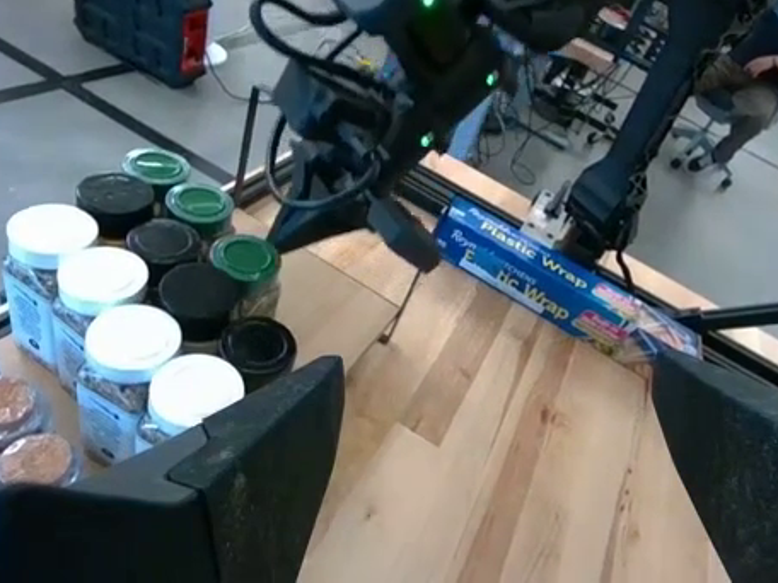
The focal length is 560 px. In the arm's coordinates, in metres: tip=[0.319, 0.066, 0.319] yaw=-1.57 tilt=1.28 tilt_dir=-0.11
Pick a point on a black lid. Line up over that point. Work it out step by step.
Black lid: at (115, 196)
Where the gripper would land: below the image
Gap right in the image ≈ -0.177 m
Gap up in the image ≈ 0.238 m
Image right, in the arm's axes = (cos(yaw), sin(yaw)) = (cos(-1.57), sin(-1.57)) = (0.001, -1.000)
Image up, in the arm's axes = (-sin(yaw), cos(yaw)) = (1.000, 0.001)
Move = gap right · image right + gap up · image up = -0.177 · (0.001, -1.000) + 0.238 · (1.000, 0.001) = (0.238, 0.177) m
Goal = tip + move = (0.319, 0.066) + (0.238, 0.177) = (0.557, 0.243) m
Distance to move = √(0.238² + 0.177²) = 0.297 m
Lined up already (within 0.02 m)? 0.297 ≥ 0.02, so no
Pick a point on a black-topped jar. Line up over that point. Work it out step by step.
Black-topped jar: at (162, 241)
Where the gripper would land: below the image
Gap right in the image ≈ -0.138 m
Gap up in the image ≈ 0.214 m
Image right, in the arm's axes = (cos(yaw), sin(yaw)) = (cos(-1.57), sin(-1.57)) = (0.001, -1.000)
Image up, in the arm's axes = (-sin(yaw), cos(yaw)) = (1.000, 0.001)
Move = gap right · image right + gap up · image up = -0.138 · (0.001, -1.000) + 0.214 · (1.000, 0.001) = (0.214, 0.138) m
Goal = tip + move = (0.319, 0.066) + (0.214, 0.138) = (0.533, 0.204) m
Distance to move = √(0.214² + 0.138²) = 0.255 m
Lined up already (within 0.02 m)? 0.255 ≥ 0.02, so no
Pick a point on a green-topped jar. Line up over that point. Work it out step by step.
Green-topped jar: at (197, 202)
Where the gripper would land: below the image
Gap right in the image ≈ -0.133 m
Gap up in the image ≈ 0.259 m
Image right, in the arm's axes = (cos(yaw), sin(yaw)) = (cos(-1.57), sin(-1.57)) = (0.001, -1.000)
Image up, in the arm's axes = (-sin(yaw), cos(yaw)) = (1.000, 0.001)
Move = gap right · image right + gap up · image up = -0.133 · (0.001, -1.000) + 0.259 · (1.000, 0.001) = (0.259, 0.133) m
Goal = tip + move = (0.319, 0.066) + (0.259, 0.133) = (0.578, 0.199) m
Distance to move = √(0.259² + 0.133²) = 0.291 m
Lined up already (within 0.02 m)? 0.291 ≥ 0.02, so no
